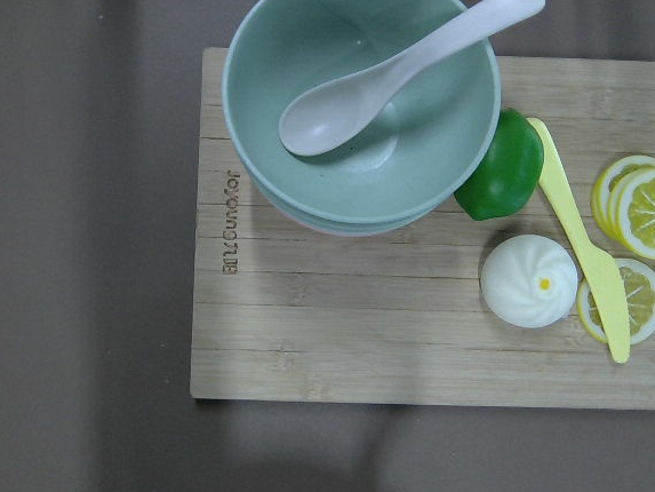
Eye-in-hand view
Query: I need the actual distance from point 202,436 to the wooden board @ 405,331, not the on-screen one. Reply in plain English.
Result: Roughly 160 millimeters.
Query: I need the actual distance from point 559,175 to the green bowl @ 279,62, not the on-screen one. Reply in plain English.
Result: Roughly 203 millimeters.
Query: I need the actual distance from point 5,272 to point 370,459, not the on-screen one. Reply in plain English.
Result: Roughly 290 millimeters.
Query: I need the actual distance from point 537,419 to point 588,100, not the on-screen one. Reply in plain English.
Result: Roughly 225 millimeters.
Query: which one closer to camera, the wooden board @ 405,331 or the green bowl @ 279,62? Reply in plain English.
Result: Going with the green bowl.
